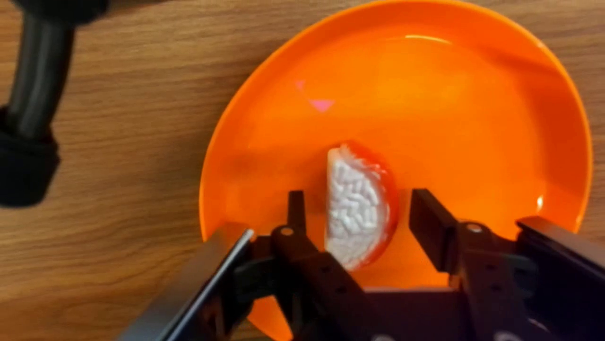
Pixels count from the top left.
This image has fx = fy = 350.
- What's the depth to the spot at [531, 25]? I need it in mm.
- Around 162 mm.
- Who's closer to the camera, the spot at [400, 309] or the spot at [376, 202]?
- The spot at [400, 309].
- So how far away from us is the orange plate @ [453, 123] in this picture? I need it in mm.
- Around 174 mm.
